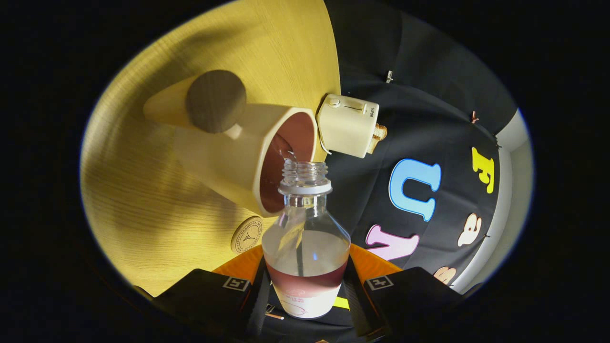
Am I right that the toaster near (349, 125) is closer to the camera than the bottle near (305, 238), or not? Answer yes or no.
No.
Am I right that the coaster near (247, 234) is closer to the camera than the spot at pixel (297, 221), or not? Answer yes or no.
No.
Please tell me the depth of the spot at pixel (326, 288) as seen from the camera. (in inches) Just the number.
3.4
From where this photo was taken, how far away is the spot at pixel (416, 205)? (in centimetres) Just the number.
60.6
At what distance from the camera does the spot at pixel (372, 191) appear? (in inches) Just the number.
26.4
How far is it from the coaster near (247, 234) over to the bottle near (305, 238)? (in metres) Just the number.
0.202
